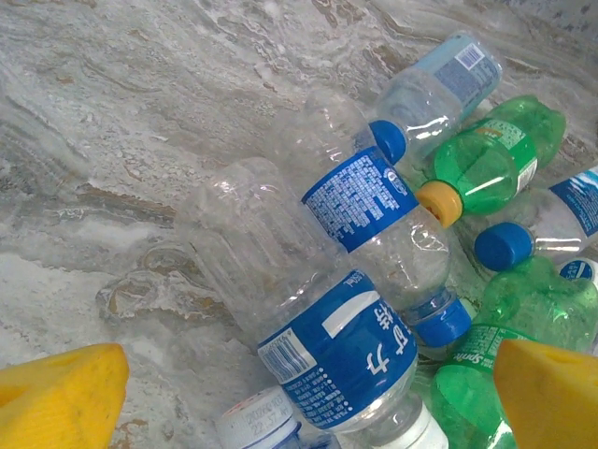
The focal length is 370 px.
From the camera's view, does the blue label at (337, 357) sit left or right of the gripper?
right
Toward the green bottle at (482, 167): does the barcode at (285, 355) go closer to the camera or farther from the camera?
farther
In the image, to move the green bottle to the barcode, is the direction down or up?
down
